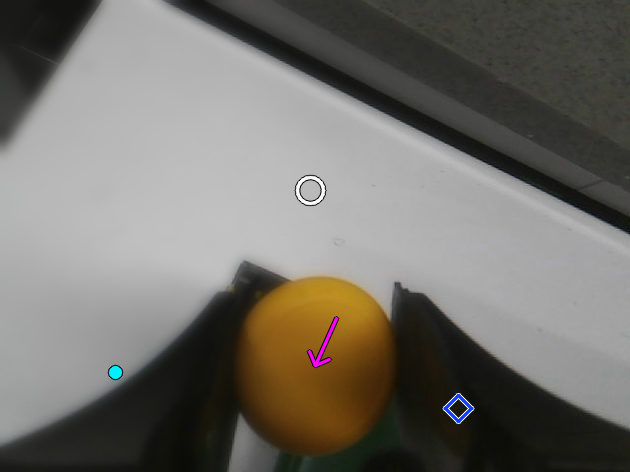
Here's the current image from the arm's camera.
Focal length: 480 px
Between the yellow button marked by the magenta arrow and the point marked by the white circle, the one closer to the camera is the yellow button marked by the magenta arrow.
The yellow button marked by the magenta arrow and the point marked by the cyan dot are 0.241 m apart.
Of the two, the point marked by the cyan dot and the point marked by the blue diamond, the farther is the point marked by the cyan dot.
